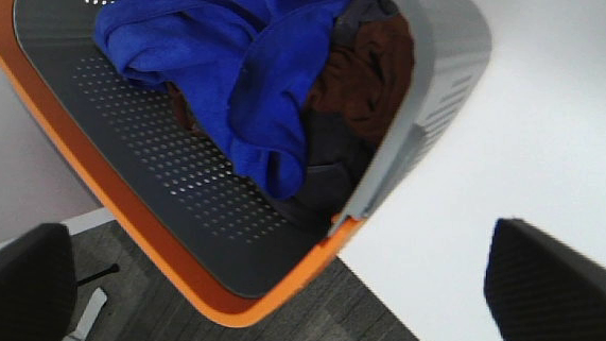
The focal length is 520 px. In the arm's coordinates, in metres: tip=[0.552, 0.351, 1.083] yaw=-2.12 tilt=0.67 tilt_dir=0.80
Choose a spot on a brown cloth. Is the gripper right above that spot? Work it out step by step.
Brown cloth: pixel (367, 75)
Where the gripper would land: (558, 86)
Offset right in the picture ~ -0.131 m
Offset up in the picture ~ 0.000 m
Picture right, in the arm's axes = (cos(yaw), sin(yaw)) = (cos(-2.12), sin(-2.12)) = (-0.522, -0.853)
Picture up, in the arm's axes = (-sin(yaw), cos(yaw)) = (0.853, -0.522)
Move = offset right * picture right + offset up * picture up = -0.131 * (-0.522, -0.853) + 0.000 * (0.853, -0.522) = (0.068, 0.112) m
Target = tip + move = (0.552, 0.351) + (0.068, 0.112) = (0.620, 0.463) m
Distance to move = sqrt(0.068**2 + 0.112**2) = 0.131 m
Lined up (within 0.02 m)? 0.131 >= 0.02, so no
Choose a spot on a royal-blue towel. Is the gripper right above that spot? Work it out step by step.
Royal-blue towel: pixel (240, 28)
Where the gripper would land: (558, 86)
Offset right in the picture ~ -0.247 m
Offset up in the picture ~ 0.033 m
Picture right, in the arm's axes = (cos(yaw), sin(yaw)) = (cos(-2.12), sin(-2.12)) = (-0.522, -0.853)
Picture up, in the arm's axes = (-sin(yaw), cos(yaw)) = (0.853, -0.522)
Move = offset right * picture right + offset up * picture up = -0.247 * (-0.522, -0.853) + 0.033 * (0.853, -0.522) = (0.157, 0.193) m
Target = tip + move = (0.552, 0.351) + (0.157, 0.193) = (0.709, 0.544) m
Distance to move = sqrt(0.157**2 + 0.193**2) = 0.249 m
Lined up (within 0.02 m)? 0.249 >= 0.02, so no
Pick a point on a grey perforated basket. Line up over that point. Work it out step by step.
Grey perforated basket: pixel (144, 166)
Where the gripper would land: (558, 86)
Offset right in the picture ~ -0.288 m
Offset up in the picture ~ -0.086 m
Picture right, in the arm's axes = (cos(yaw), sin(yaw)) = (cos(-2.12), sin(-2.12)) = (-0.522, -0.853)
Picture up, in the arm's axes = (-sin(yaw), cos(yaw)) = (0.853, -0.522)
Move = offset right * picture right + offset up * picture up = -0.288 * (-0.522, -0.853) + (-0.086) * (0.853, -0.522) = (0.077, 0.291) m
Target = tip + move = (0.552, 0.351) + (0.077, 0.291) = (0.629, 0.642) m
Distance to move = sqrt(0.077**2 + 0.291**2) = 0.301 m
Lined up before moving (within 0.02 m)? 0.301 >= 0.02, so no
